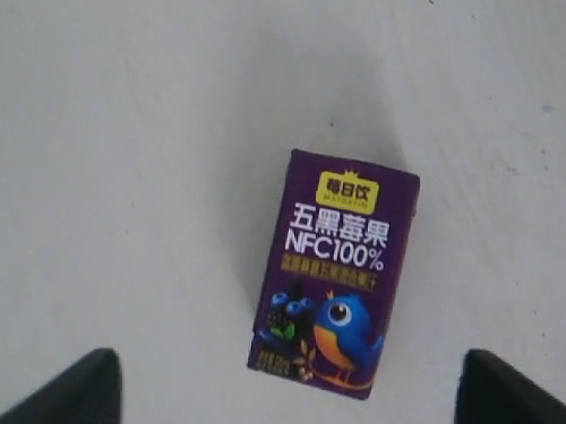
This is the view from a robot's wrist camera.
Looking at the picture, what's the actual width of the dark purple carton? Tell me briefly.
The dark purple carton: about 5.0 cm.
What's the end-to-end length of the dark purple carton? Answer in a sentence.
That's around 8.7 cm.
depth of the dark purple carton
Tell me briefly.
About 21.3 cm from the camera.
